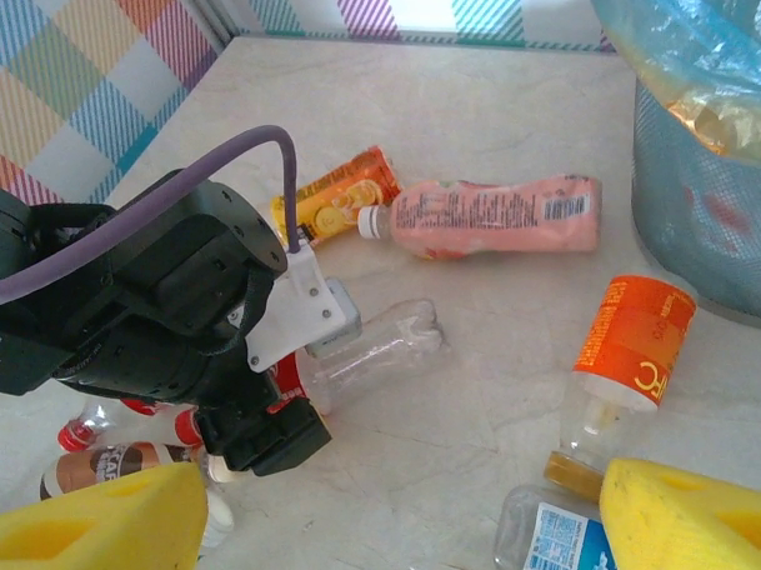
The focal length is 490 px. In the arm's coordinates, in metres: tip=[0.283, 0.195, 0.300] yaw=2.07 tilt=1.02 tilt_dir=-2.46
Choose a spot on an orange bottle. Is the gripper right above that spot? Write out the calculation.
Orange bottle: pixel (631, 330)
Going straight down, the gripper lands at: (514, 556)
Error right in the image ≈ 0.093 m
Error up in the image ≈ 0.128 m
Image right, in the arm's axes = (cos(yaw), sin(yaw)) = (cos(2.07), sin(2.07)) = (-0.479, 0.878)
Image up, in the arm's axes = (-sin(yaw), cos(yaw)) = (-0.878, -0.479)
Move = error right × image right + error up × image up = 0.093 × (-0.479, 0.878) + 0.128 × (-0.878, -0.479) = (-0.157, 0.020) m
Goal = tip + move = (0.283, 0.195) + (-0.157, 0.020) = (0.126, 0.215) m
Distance to move = √((-0.157)² + 0.020²) = 0.158 m
Lined up (within 0.02 m)? 0.158 ≥ 0.02, so no
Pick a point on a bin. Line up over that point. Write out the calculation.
Bin: pixel (712, 213)
Going straight down, the gripper lands at: (514, 556)
Error right in the image ≈ 0.138 m
Error up in the image ≈ 0.165 m
Image right, in the arm's axes = (cos(yaw), sin(yaw)) = (cos(2.07), sin(2.07)) = (-0.479, 0.878)
Image up, in the arm's axes = (-sin(yaw), cos(yaw)) = (-0.878, -0.479)
Move = error right × image right + error up × image up = 0.138 × (-0.479, 0.878) + 0.165 × (-0.878, -0.479) = (-0.211, 0.042) m
Goal = tip + move = (0.283, 0.195) + (-0.211, 0.042) = (0.072, 0.237) m
Distance to move = √((-0.211)² + 0.042²) = 0.215 m
Lined up before the move (within 0.02 m)? 0.215 ≥ 0.02, so no
